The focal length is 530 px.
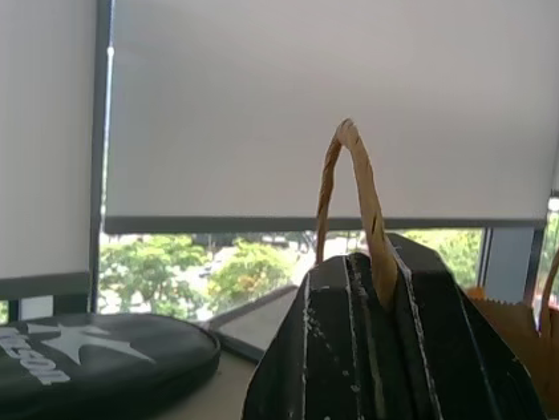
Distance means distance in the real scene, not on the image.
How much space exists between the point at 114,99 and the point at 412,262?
2.136ft

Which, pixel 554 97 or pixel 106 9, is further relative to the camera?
pixel 554 97

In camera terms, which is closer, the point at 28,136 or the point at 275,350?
the point at 275,350

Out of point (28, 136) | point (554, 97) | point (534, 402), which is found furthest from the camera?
point (554, 97)

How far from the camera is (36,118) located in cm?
61.7

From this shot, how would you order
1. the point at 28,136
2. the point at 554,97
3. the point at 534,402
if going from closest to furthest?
the point at 534,402
the point at 28,136
the point at 554,97

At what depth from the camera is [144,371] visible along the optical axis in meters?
0.43

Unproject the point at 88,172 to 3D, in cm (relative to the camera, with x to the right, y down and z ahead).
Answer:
(-23.0, -4.5, 65.5)

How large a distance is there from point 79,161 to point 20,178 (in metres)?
0.07

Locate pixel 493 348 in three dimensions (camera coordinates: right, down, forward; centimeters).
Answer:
(2.6, 1.7, 6.2)

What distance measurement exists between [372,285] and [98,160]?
637 millimetres

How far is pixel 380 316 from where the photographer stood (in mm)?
70

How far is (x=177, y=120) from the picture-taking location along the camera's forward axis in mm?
725

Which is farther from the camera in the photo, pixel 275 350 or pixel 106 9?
pixel 106 9

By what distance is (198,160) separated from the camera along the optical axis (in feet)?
2.46

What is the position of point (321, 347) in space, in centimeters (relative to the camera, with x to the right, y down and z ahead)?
(0.5, 1.7, 6.3)

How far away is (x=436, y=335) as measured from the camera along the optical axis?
62 mm

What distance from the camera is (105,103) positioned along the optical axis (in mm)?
660

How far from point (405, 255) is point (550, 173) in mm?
1344

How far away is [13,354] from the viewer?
1.412ft

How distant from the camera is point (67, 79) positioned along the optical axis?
0.62 meters

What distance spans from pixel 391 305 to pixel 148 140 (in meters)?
0.67
